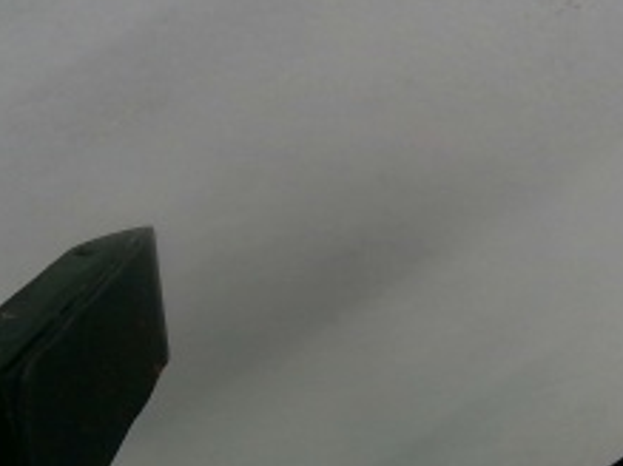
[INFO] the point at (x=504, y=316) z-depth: 6 inches.
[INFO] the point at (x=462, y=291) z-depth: 6 inches.
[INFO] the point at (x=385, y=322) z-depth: 6 inches.
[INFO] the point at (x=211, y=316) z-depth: 6 inches.
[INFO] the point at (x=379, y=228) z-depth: 6 inches.
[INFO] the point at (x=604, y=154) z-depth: 6 inches.
